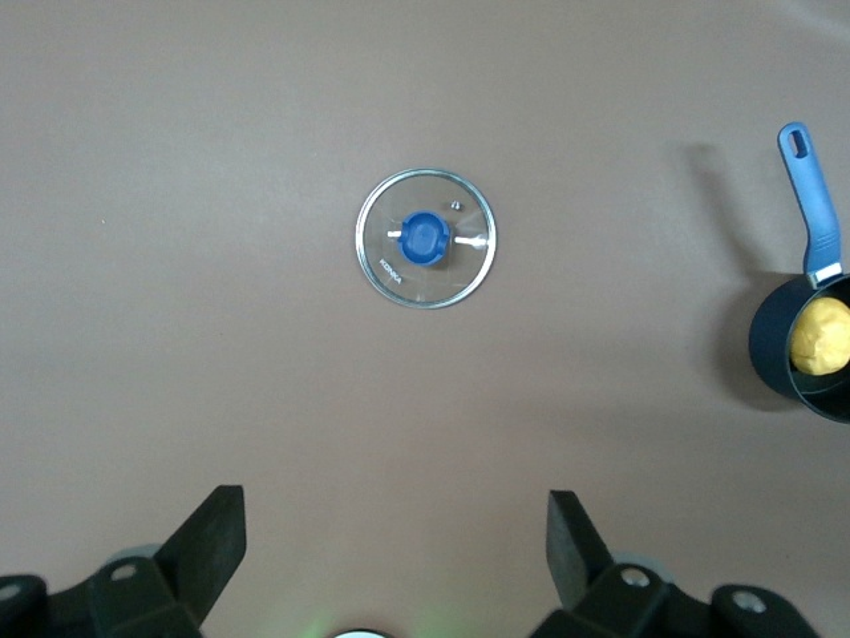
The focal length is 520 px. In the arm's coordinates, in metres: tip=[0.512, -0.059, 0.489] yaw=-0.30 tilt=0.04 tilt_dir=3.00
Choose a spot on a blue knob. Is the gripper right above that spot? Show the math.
Blue knob: pixel (423, 242)
Where the gripper would land: (435, 337)
Error right in the image ≈ -0.010 m
Error up in the image ≈ 0.115 m
Image right, in the arm's axes = (cos(yaw), sin(yaw)) = (cos(-0.30), sin(-0.30)) = (0.955, -0.296)
Image up, in the arm's axes = (-sin(yaw), cos(yaw)) = (0.296, 0.955)
Move = error right × image right + error up × image up = -0.010 × (0.955, -0.296) + 0.115 × (0.296, 0.955) = (0.024, 0.113) m
Target = tip + move = (0.512, -0.059) + (0.024, 0.113) = (0.536, 0.054) m
Length of the move = √(0.024² + 0.113²) = 0.116 m
Lined up (within 0.02 m)? 0.116 ≥ 0.02, so no
